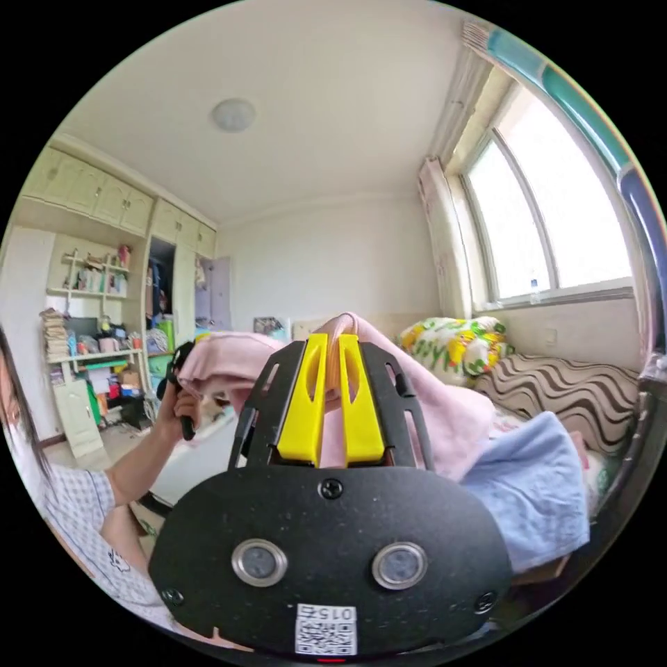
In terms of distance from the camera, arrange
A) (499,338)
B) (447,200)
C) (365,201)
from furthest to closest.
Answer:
1. (365,201)
2. (447,200)
3. (499,338)

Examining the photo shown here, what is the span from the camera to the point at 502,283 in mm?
1442

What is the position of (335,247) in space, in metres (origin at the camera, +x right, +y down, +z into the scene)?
(0.050, -1.288, 2.664)

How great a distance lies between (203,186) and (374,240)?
2617 mm

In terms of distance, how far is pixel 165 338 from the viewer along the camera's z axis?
6.741ft

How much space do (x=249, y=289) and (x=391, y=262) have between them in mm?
2183

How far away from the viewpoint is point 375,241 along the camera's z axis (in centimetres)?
256.8

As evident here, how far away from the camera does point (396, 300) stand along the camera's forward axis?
2568mm

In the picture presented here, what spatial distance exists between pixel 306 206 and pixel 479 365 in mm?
3096

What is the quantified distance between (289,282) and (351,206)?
59.25 inches

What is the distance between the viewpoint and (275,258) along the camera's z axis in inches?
110.53

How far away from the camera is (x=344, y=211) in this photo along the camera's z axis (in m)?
2.620

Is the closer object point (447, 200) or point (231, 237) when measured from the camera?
point (447, 200)

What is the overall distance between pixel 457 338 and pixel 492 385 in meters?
0.394

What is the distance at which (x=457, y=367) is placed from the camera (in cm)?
112.9

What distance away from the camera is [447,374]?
3.842ft

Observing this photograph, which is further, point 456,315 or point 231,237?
point 231,237

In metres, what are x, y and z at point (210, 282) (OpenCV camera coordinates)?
(-2.083, -0.940, 2.936)

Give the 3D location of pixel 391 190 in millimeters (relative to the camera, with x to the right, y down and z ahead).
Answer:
(910, -2234, 2418)

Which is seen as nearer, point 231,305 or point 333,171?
point 333,171

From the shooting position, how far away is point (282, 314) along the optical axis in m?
2.808

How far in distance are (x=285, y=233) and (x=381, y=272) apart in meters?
1.597

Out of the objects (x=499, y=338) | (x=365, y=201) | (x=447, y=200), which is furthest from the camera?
(x=365, y=201)
